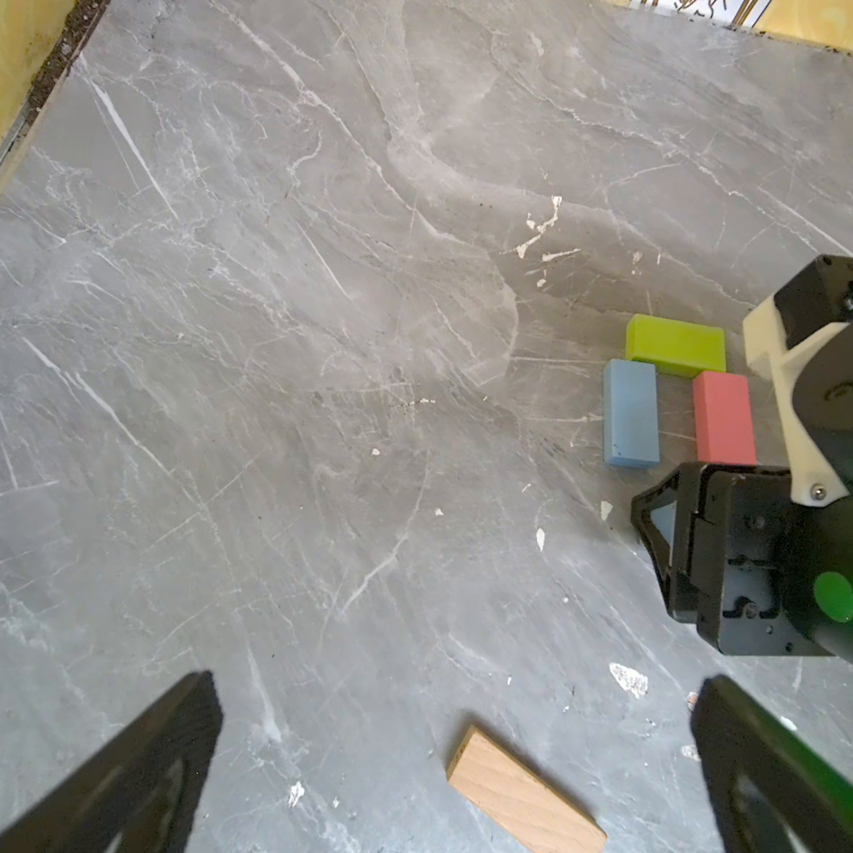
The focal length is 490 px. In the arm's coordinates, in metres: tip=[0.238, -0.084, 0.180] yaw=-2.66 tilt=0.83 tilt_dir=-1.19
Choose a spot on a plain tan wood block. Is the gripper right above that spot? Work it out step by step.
Plain tan wood block: pixel (526, 807)
Where the gripper would land: (412, 651)
Offset right in the image ≈ 0.054 m
Offset up in the image ≈ -0.063 m
Image right, in the arm's axes = (cos(yaw), sin(yaw)) = (cos(-2.66), sin(-2.66)) = (-0.886, -0.463)
Image up, in the arm's axes = (-sin(yaw), cos(yaw)) = (0.463, -0.886)
Move = offset right × image right + offset up × image up = 0.054 × (-0.886, -0.463) + (-0.063) × (0.463, -0.886) = (-0.077, 0.031) m
New position = tip + move = (0.238, -0.084) + (-0.077, 0.031) = (0.161, -0.053) m
Distance to move = √((-0.077)² + 0.031²) = 0.083 m
Lined up (within 0.02 m)? 0.083 ≥ 0.02, so no
